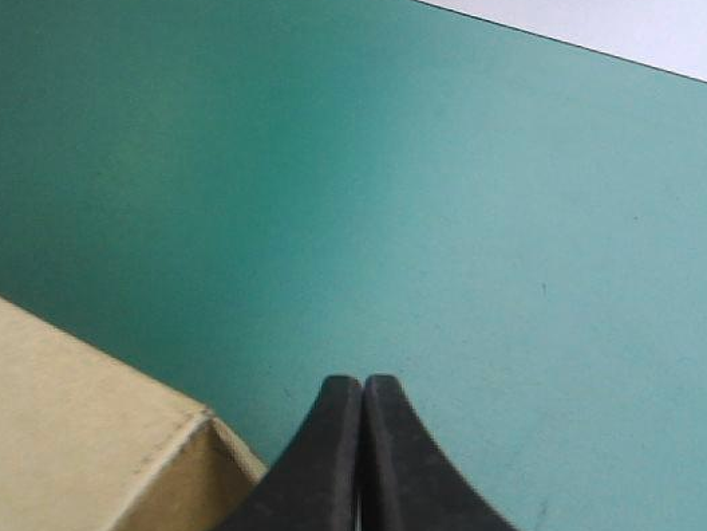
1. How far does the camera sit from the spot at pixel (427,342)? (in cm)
45.4
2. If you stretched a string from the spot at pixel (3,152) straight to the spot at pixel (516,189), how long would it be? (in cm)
40.4
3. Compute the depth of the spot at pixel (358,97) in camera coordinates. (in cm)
53.9
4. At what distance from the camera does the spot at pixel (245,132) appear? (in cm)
52.9
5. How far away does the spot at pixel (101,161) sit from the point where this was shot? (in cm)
52.2
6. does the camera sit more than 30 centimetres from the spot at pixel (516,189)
yes
